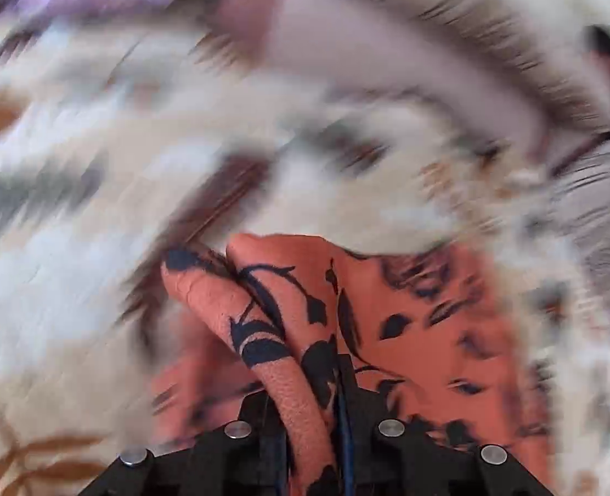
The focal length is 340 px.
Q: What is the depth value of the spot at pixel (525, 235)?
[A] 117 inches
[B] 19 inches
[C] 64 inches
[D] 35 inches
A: B
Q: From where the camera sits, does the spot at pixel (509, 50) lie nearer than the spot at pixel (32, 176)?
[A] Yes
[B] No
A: B
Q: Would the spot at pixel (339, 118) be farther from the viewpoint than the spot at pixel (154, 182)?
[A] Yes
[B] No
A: A
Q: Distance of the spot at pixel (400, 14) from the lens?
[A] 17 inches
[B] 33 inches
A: A
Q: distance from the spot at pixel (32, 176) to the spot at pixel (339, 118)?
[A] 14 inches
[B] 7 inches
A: A
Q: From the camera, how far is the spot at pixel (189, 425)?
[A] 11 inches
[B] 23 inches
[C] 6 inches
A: C
